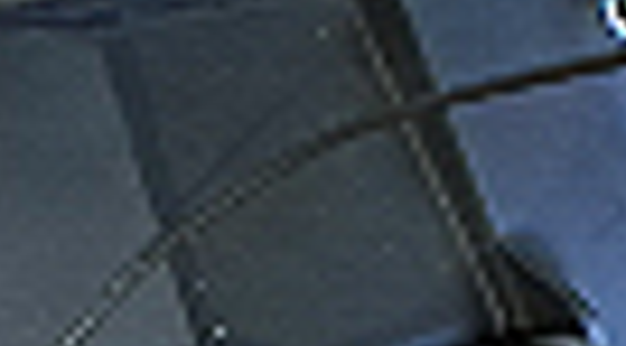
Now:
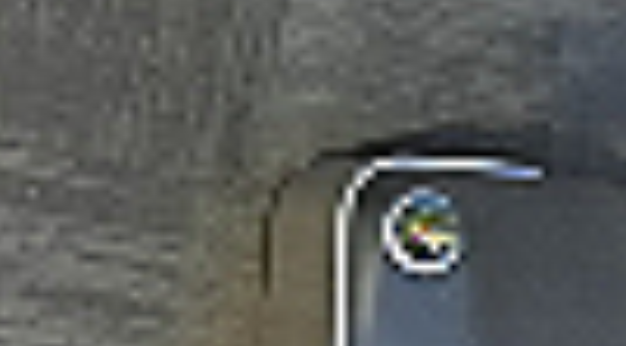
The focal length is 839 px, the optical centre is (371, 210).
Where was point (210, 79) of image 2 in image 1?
out of view
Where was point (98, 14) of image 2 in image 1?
out of view
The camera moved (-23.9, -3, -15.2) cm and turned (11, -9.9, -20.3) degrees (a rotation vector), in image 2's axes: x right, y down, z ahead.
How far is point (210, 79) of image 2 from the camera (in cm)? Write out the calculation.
In image 1: out of view, so can't triangulate
Estimated depth: about 79.7 cm
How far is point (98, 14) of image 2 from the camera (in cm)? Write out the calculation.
In image 1: out of view, so can't triangulate
Estimated depth: about 77.0 cm
